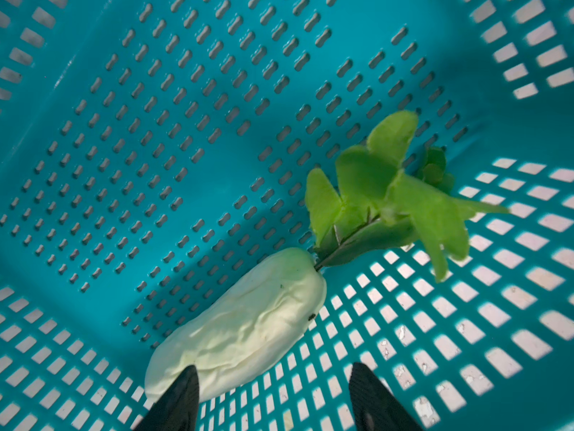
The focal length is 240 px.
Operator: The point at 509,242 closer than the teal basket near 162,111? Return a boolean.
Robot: True
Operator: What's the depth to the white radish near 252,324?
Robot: 124 millimetres.
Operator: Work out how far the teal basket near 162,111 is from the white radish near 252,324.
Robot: 125 millimetres.
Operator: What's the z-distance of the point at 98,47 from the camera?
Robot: 133 millimetres.
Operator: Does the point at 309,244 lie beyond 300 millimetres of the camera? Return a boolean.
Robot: False
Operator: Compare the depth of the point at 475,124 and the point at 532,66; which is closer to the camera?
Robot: The point at 532,66.
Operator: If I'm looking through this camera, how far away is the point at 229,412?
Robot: 158 millimetres.
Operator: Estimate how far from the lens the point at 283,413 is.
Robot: 136 millimetres.
